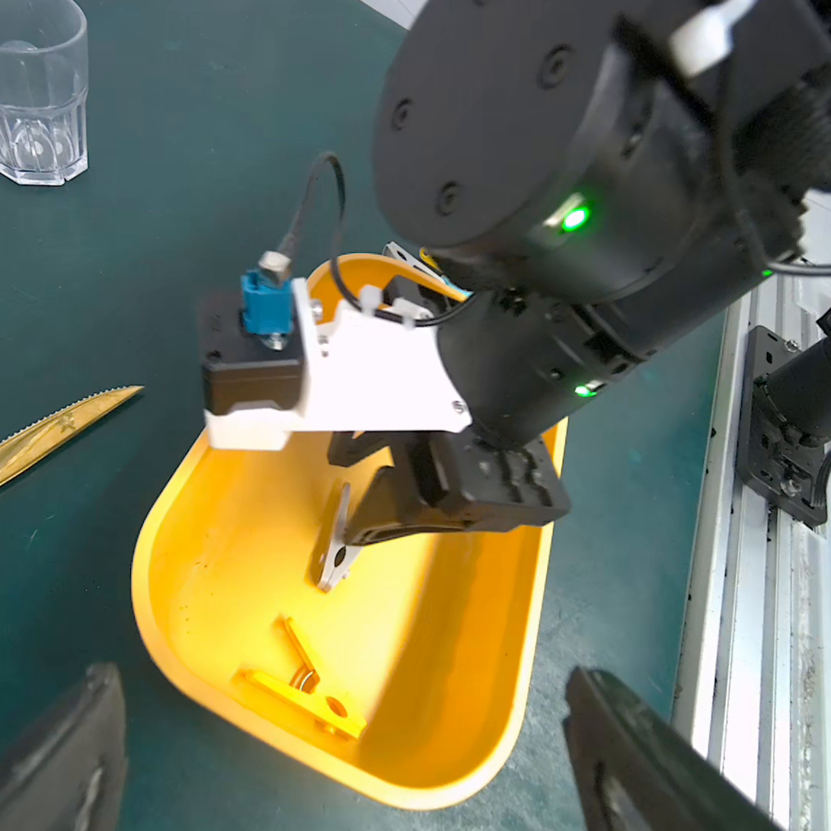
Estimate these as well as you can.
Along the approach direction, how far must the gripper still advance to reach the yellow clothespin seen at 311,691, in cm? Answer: Roughly 9.2 cm
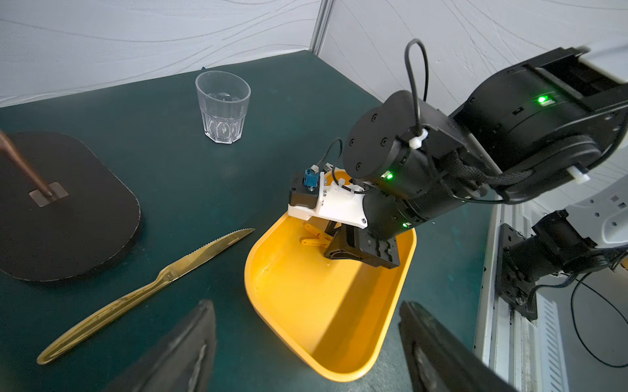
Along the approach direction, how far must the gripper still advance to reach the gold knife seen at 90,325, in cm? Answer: Roughly 6.9 cm
